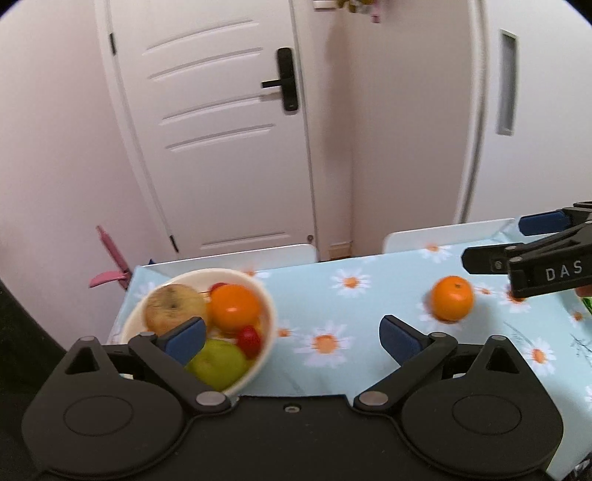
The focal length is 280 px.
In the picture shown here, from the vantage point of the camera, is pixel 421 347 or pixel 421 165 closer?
pixel 421 347

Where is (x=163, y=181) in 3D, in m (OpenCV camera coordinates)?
(-0.611, -0.356, 1.171)

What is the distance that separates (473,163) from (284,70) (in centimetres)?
83.6

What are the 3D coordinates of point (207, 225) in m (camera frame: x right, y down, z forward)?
(-0.437, -0.157, 1.352)

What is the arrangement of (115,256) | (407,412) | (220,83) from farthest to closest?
(220,83) → (115,256) → (407,412)

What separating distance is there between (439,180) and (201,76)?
0.971 metres

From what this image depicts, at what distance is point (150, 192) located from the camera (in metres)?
1.191

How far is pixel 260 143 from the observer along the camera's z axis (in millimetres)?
1110

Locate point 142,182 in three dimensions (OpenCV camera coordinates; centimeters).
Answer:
(-72.0, -35.4, 115.0)

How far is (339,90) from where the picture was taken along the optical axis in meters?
0.979

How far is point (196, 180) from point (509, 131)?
1195 mm

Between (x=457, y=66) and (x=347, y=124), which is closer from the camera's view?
(x=457, y=66)

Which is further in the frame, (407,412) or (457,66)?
(457,66)

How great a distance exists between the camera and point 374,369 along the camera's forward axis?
270 mm

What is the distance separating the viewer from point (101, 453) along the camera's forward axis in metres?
0.034

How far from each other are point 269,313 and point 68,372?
247 mm

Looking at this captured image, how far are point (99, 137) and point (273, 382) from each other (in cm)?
111.1

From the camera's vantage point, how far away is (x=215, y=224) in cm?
135.1

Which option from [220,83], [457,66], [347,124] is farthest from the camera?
[347,124]

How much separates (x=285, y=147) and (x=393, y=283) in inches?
37.01

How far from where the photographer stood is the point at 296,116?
1.048 metres

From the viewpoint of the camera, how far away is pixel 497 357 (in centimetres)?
7.4

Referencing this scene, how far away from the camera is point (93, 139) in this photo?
2.586 ft
